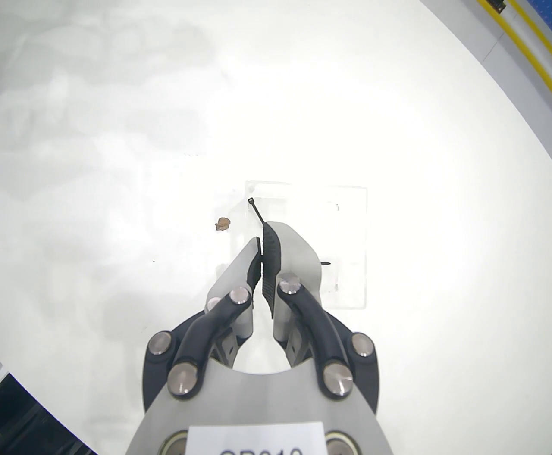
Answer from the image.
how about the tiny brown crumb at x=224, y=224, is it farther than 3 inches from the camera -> yep
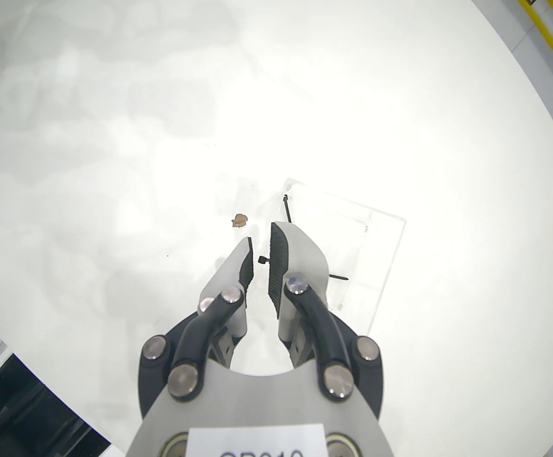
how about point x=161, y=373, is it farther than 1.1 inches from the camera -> yep
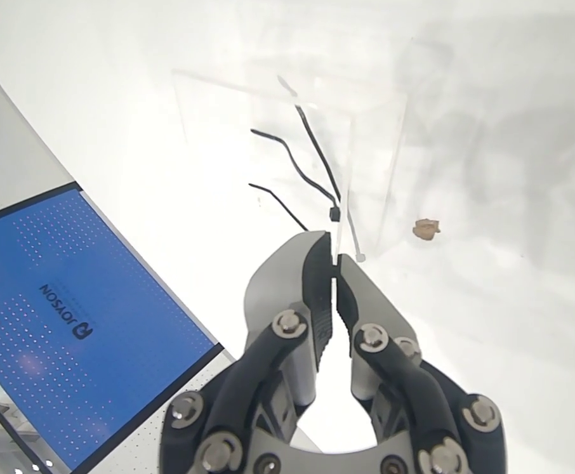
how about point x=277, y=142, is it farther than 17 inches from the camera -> nope
